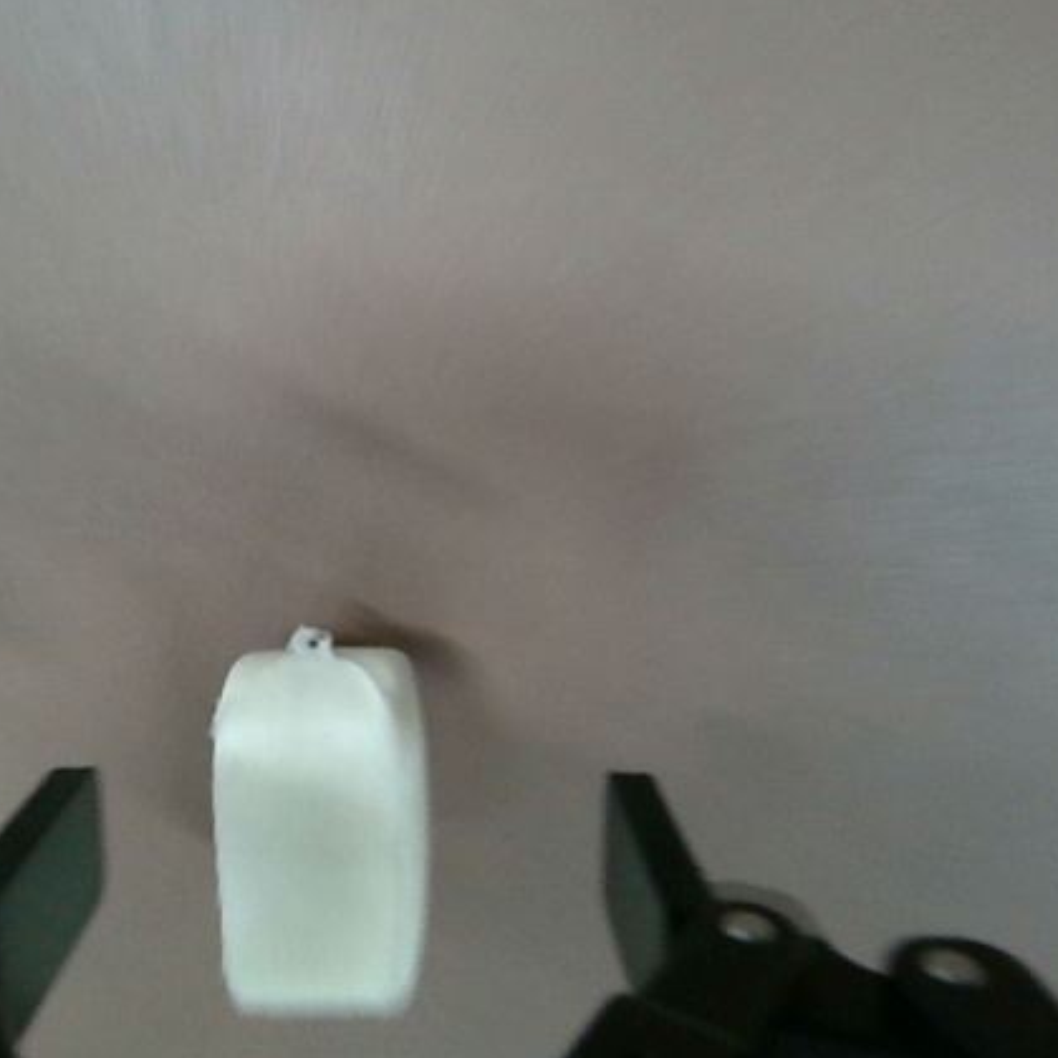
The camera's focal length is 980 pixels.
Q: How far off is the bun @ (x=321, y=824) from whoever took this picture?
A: 16.7 cm.
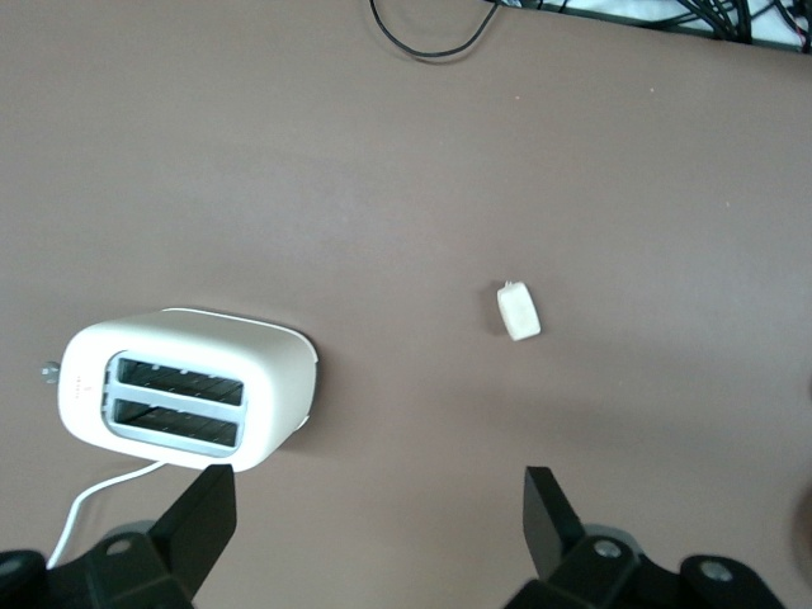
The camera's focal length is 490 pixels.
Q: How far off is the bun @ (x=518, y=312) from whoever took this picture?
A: 56.2 cm.
